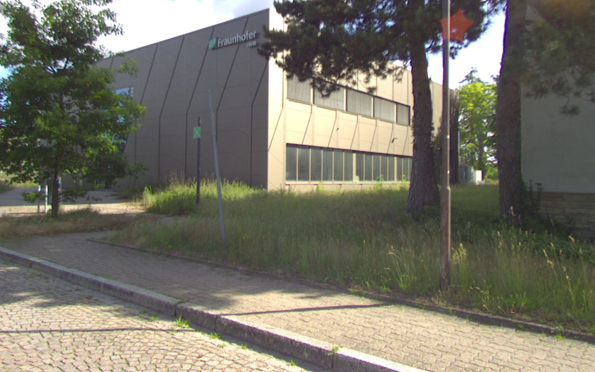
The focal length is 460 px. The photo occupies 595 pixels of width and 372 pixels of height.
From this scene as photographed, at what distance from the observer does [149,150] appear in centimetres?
3024

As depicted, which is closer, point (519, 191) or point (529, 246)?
point (529, 246)

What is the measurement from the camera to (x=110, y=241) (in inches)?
378

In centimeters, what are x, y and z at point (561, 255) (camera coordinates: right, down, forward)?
(427, 108, 794)

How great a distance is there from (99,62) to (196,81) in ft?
45.0

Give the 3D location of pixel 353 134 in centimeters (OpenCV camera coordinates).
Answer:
(374, -340, 3113)

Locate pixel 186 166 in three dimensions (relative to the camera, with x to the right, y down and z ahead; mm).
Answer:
(-6907, -1185, 27984)

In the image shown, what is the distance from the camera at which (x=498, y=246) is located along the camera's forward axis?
8.72m

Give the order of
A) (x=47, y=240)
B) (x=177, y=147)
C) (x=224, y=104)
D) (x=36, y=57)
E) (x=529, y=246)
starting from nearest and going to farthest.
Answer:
(x=529, y=246)
(x=47, y=240)
(x=36, y=57)
(x=224, y=104)
(x=177, y=147)

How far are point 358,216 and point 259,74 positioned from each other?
12.7m

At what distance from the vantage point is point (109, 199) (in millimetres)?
26298

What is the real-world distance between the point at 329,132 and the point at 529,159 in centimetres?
1361

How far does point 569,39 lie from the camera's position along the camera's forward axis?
745cm

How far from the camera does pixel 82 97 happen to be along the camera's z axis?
12334 millimetres

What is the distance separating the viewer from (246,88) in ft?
81.9

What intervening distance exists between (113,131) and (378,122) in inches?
935

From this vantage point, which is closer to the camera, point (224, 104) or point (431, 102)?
point (431, 102)

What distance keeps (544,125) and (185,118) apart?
19.2 m

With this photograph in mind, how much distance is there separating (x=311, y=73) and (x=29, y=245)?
7412 mm

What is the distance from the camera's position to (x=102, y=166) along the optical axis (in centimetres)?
1368

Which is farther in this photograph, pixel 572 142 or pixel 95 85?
pixel 572 142

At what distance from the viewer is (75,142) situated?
38.0 ft

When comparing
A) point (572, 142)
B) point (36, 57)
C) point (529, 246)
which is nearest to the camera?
point (529, 246)
